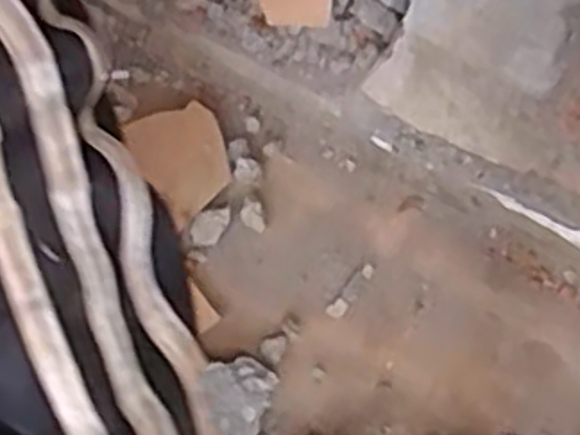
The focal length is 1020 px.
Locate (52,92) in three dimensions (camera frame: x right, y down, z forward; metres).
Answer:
(-0.068, -0.036, 0.288)

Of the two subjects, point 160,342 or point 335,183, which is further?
point 335,183

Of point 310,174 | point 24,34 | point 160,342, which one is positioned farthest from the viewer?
point 310,174

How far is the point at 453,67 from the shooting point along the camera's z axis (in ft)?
2.860

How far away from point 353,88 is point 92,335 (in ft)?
2.279

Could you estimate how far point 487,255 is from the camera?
3.123ft

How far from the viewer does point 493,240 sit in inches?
37.52

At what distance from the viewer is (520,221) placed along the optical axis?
94.2cm

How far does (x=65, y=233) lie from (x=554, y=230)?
71.0cm

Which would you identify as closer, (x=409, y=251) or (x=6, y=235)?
(x=6, y=235)

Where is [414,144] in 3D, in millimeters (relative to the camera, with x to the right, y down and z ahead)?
(119, -70, 969)

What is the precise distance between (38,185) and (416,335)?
0.661 metres

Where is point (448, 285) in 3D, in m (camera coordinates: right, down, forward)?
(0.146, 0.062, 0.940)

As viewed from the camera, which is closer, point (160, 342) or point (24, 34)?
point (24, 34)

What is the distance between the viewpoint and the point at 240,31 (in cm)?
98.7

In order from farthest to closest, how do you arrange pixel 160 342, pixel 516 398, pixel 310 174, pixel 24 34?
1. pixel 310 174
2. pixel 516 398
3. pixel 160 342
4. pixel 24 34

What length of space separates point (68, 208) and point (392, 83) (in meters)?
0.674

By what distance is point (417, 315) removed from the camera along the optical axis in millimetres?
925

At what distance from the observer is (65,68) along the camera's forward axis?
287 millimetres

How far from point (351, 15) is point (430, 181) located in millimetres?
175

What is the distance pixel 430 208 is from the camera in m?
0.968

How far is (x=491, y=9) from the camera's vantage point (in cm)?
79.9

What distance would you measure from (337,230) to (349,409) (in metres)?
0.173
